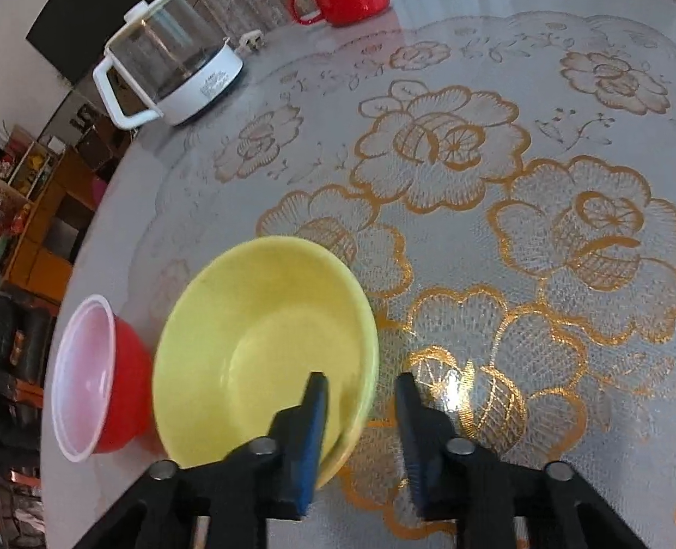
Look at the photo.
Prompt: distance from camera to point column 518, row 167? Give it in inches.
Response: About 6.3 in

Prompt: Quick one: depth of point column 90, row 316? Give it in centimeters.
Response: About 20.0 cm

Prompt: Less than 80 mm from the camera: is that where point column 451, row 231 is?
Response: No

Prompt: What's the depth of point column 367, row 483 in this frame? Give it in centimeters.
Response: About 12.5 cm

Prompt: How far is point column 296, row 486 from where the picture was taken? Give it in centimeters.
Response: About 6.5 cm

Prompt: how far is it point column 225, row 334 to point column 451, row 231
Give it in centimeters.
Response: About 12.9 cm

